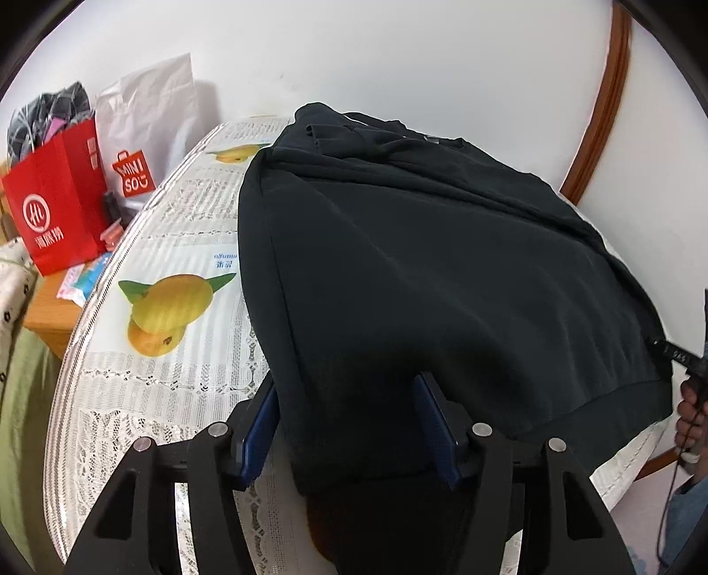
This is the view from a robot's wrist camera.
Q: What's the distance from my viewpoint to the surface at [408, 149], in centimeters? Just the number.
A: 30.1
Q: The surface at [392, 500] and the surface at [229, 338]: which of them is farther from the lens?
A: surface at [229, 338]
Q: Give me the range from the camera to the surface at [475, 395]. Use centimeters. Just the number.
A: 11.9
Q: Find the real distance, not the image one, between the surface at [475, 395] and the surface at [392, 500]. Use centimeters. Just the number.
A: 6.4
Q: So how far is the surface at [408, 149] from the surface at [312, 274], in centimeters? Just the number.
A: 25.4
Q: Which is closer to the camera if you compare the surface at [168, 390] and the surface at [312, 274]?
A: surface at [168, 390]
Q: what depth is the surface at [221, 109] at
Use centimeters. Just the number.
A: 40.7
